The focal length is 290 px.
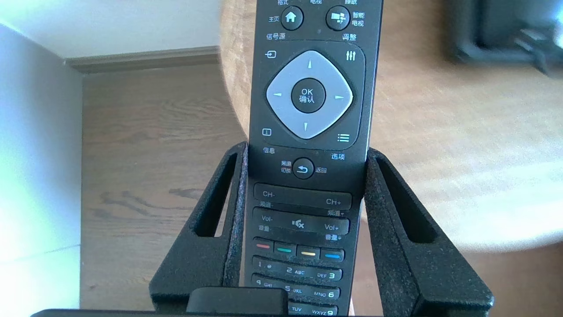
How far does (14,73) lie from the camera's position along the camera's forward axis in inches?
27.86

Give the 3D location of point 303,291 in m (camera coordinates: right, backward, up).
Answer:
(0.009, -0.124, -0.056)

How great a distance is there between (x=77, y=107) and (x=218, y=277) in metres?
1.088

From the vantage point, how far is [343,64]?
10.9 cm

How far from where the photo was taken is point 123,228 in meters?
0.879

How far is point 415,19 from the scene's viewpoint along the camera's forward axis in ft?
0.838

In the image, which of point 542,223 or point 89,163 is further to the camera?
point 89,163

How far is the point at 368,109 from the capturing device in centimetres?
10.9

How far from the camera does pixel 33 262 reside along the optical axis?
0.709 metres

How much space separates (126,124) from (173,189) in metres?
0.264

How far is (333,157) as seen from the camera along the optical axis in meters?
0.114

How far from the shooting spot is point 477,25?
215 mm

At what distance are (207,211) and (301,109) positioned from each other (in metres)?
0.053

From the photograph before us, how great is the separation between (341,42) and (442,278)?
0.085 m

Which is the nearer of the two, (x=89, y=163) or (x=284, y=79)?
(x=284, y=79)

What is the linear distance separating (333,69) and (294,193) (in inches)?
2.03

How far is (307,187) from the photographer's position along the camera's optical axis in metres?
0.118

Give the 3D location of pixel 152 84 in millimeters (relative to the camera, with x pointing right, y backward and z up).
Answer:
(-424, -932, 255)

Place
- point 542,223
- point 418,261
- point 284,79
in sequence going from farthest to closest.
1. point 542,223
2. point 284,79
3. point 418,261

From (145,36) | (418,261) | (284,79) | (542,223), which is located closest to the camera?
(418,261)

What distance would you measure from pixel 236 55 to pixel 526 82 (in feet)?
0.827

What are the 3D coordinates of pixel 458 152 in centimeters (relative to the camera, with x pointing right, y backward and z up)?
(15.1, -24.2, 0.9)

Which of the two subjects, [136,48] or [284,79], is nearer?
[284,79]
